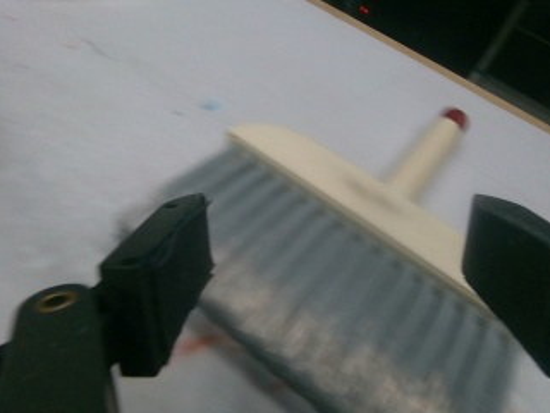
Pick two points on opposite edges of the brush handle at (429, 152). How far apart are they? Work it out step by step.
True size ≈ 1.9 cm
Edge pixels: (417, 143), (442, 161)
Size in the image = √((442 − 417)² + (161 − 143)²) = 31 px
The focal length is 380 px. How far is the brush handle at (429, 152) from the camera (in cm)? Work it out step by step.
Distance = focal length × true size ÷ size in the image = 380 × 1.9 ÷ 31 = 23.3 cm
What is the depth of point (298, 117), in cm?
25.1
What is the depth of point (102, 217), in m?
0.151
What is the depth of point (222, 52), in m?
0.287
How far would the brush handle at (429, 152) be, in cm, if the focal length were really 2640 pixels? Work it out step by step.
Distance = focal length × true size ÷ size in the image = 2640 × 1.9 ÷ 31 = 161.8 cm
